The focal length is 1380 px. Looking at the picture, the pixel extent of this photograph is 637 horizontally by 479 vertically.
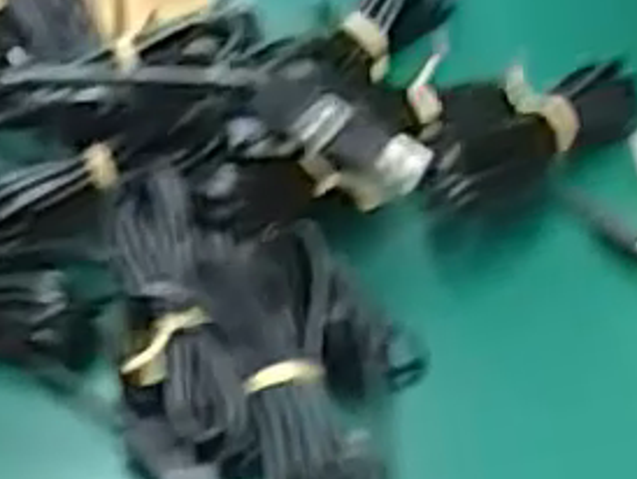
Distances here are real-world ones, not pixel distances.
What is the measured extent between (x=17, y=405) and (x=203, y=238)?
0.076 m

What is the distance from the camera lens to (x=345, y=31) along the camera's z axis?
0.492m

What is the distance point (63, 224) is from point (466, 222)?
0.125 m

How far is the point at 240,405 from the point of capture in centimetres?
37.1

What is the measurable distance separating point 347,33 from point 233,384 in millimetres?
170

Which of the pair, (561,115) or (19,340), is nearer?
(19,340)

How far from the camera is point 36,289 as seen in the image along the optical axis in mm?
404

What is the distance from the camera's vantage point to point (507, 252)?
17.20 inches

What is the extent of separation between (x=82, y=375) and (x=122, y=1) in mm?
156

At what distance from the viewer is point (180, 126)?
40.5 cm

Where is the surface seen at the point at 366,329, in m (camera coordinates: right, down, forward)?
(0.013, 0.025, 0.384)

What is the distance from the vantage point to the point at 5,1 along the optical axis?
1.562 ft

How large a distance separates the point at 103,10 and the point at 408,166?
14.2 cm

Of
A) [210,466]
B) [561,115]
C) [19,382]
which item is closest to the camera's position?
[210,466]

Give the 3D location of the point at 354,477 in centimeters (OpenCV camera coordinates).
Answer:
(1.0, 6.4, 37.0)

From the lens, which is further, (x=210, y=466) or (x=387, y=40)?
(x=387, y=40)

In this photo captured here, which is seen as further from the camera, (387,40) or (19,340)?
(387,40)

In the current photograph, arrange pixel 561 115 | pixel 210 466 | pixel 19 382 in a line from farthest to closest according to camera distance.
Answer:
1. pixel 561 115
2. pixel 19 382
3. pixel 210 466

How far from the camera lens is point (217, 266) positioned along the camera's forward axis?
382 mm

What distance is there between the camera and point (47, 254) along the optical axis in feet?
1.337

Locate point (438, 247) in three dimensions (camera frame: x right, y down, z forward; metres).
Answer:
(0.038, 0.003, 0.439)

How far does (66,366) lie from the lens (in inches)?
15.70
